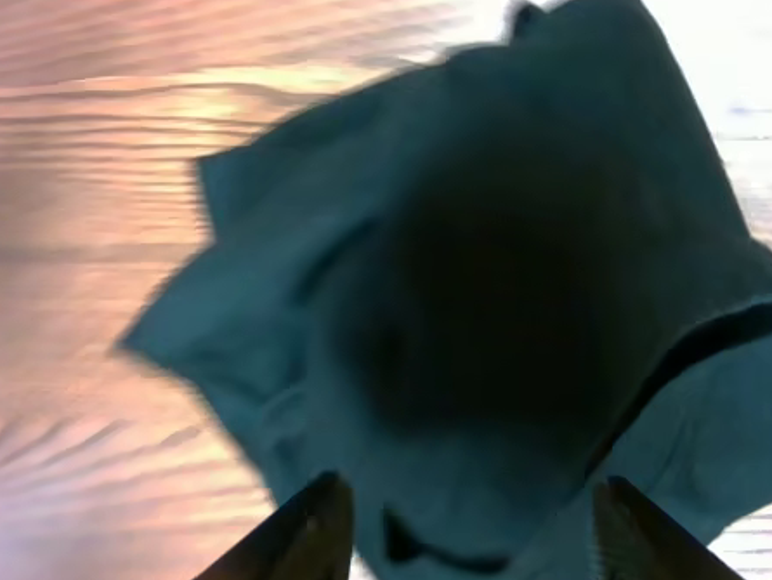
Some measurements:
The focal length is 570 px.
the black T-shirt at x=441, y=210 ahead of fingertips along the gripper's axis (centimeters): 14.6
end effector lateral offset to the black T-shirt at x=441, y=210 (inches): 0.5 to the left
